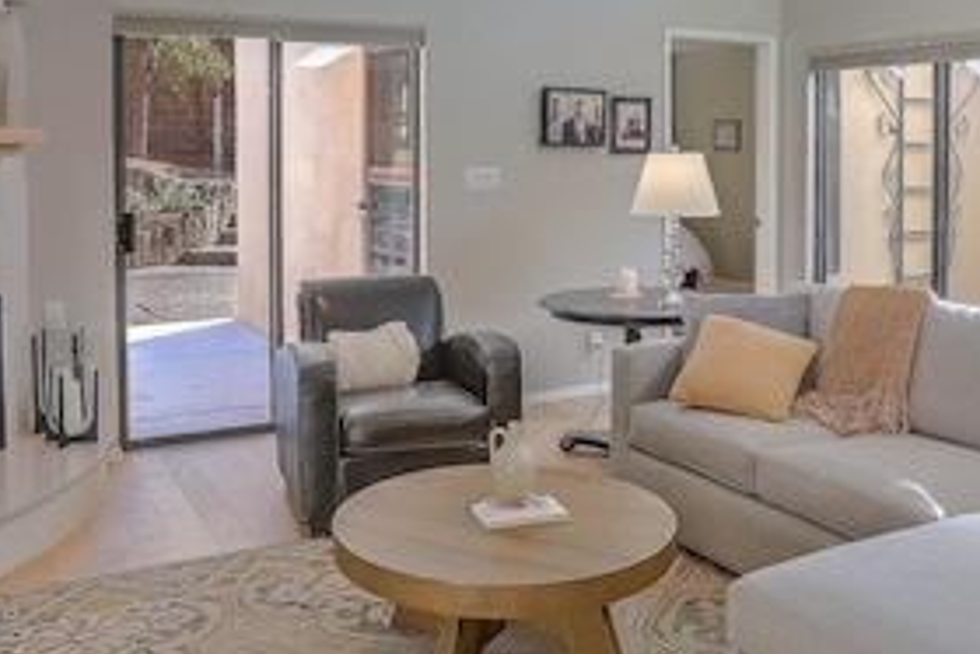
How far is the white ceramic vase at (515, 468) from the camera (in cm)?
286.1
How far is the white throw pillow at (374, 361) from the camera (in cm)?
417.2
